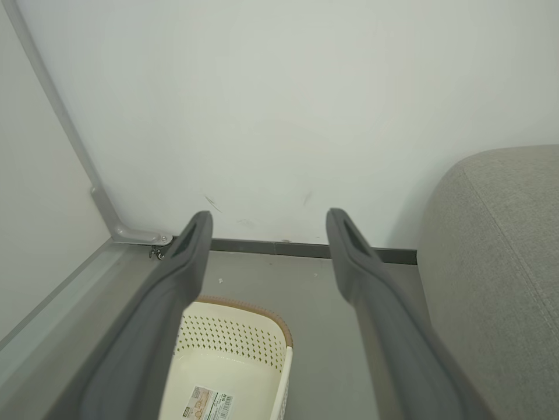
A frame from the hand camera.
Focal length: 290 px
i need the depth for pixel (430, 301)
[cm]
From the viewpoint of this photo, pixel (430, 301) is 48.2 cm away.
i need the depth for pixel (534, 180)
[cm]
From the viewpoint of this photo, pixel (534, 180) is 35.5 cm away.
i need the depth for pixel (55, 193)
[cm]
From the viewpoint of this photo, pixel (55, 193) is 65.4 cm away.
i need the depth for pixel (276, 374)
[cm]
From the viewpoint of this photo, pixel (276, 374) is 51.9 cm away.
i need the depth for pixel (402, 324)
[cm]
From the viewpoint of this photo, pixel (402, 324) is 6.8 cm away.
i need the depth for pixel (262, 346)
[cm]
From the viewpoint of this photo, pixel (262, 346) is 51.5 cm away.
